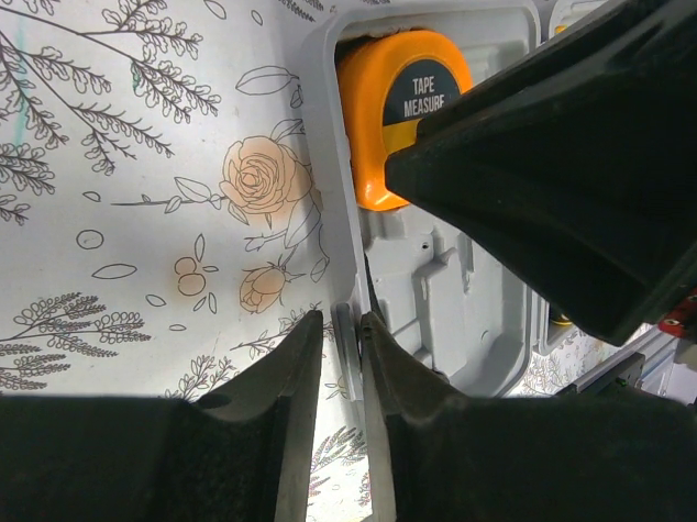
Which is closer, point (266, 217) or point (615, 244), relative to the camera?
point (615, 244)

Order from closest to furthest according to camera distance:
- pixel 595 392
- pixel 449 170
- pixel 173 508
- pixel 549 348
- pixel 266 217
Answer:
pixel 173 508, pixel 449 170, pixel 266 217, pixel 549 348, pixel 595 392

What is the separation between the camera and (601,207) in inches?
3.62

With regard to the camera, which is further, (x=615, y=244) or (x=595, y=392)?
(x=595, y=392)

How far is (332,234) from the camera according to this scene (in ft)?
0.547

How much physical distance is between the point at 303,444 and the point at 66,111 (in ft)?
0.326

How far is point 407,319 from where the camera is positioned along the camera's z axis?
195 mm

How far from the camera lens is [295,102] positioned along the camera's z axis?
14.6 cm

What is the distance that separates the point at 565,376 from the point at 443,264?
250 millimetres

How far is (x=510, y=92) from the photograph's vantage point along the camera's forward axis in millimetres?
113

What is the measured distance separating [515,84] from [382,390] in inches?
3.39

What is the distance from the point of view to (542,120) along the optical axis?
8.8cm

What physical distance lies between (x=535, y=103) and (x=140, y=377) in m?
0.132

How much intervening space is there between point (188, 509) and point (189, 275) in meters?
0.108

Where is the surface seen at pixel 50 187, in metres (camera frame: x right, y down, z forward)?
(-0.076, -0.019, 0.108)

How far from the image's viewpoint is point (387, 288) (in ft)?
0.599

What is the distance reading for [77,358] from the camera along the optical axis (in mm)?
120

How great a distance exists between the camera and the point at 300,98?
14.7 centimetres

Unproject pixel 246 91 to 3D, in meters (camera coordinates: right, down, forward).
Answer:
(-0.032, -0.053, 0.135)

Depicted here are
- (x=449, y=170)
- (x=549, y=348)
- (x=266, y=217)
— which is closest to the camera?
(x=449, y=170)

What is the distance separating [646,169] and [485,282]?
0.160 metres

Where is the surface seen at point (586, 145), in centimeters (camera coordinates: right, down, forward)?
(4.8, -2.3, 8.6)
